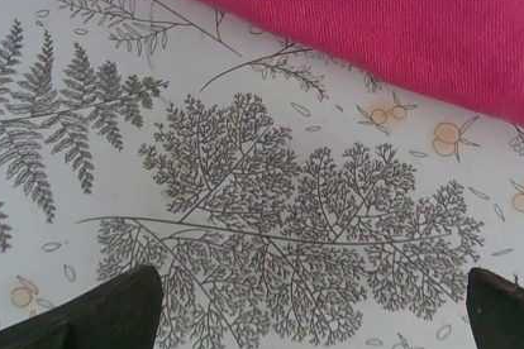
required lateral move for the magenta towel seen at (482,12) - right
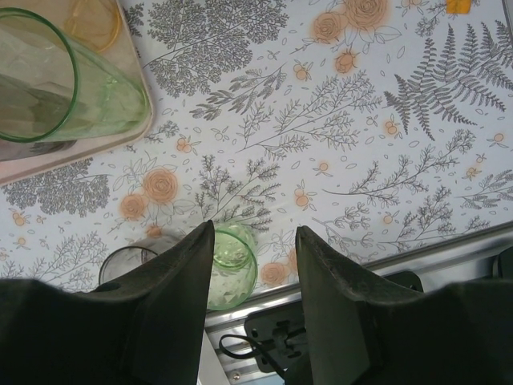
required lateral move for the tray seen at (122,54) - left
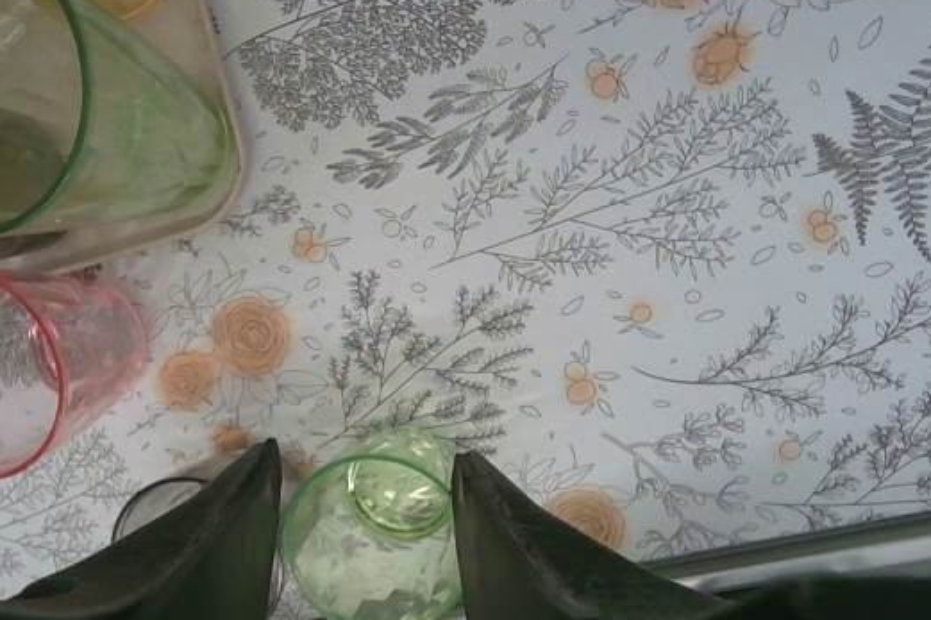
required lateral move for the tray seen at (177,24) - left
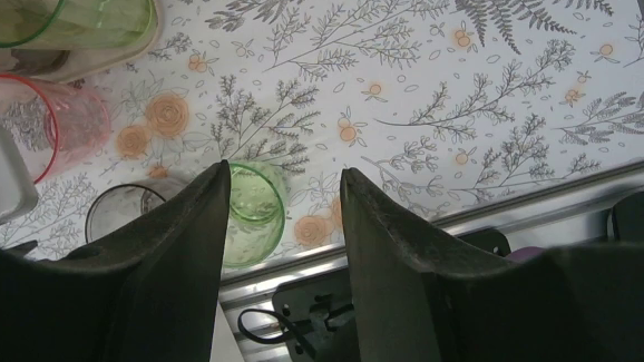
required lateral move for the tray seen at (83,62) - left
